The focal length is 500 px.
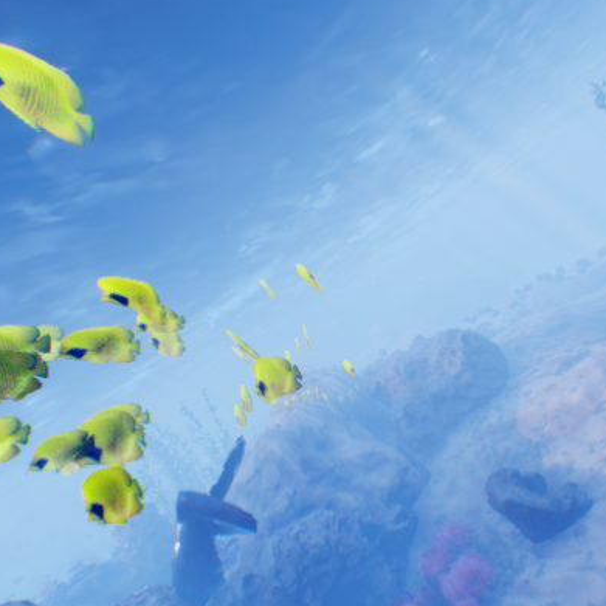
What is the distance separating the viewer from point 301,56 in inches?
602

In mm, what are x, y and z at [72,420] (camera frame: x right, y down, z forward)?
(-19200, 10101, 41853)

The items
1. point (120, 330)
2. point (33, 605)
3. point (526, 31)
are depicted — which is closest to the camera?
point (120, 330)

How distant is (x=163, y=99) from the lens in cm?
1353

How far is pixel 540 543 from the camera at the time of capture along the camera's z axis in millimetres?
10456

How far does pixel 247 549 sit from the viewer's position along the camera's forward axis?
14.7 metres

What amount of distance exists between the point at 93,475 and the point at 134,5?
34.1ft

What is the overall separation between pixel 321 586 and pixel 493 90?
2694 centimetres

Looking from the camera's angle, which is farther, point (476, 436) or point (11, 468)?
point (11, 468)

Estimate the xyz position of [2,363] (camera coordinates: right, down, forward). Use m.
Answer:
(-1.93, 0.41, 3.30)

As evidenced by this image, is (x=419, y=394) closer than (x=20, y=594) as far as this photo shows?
Yes

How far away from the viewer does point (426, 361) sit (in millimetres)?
18522

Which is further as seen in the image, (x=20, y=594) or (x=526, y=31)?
(x=20, y=594)

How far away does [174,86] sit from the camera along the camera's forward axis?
43.6 feet

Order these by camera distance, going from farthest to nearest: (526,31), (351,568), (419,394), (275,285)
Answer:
(275,285) > (526,31) > (419,394) > (351,568)

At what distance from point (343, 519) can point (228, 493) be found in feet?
21.7

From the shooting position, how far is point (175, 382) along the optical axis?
55472mm

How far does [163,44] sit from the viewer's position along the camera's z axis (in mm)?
11921

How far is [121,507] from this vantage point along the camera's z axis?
9.54ft

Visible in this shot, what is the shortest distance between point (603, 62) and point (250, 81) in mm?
34737

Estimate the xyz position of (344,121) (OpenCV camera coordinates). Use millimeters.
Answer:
(1771, -7121, 20877)

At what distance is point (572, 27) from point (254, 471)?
27190mm

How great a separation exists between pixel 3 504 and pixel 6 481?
60.6 ft
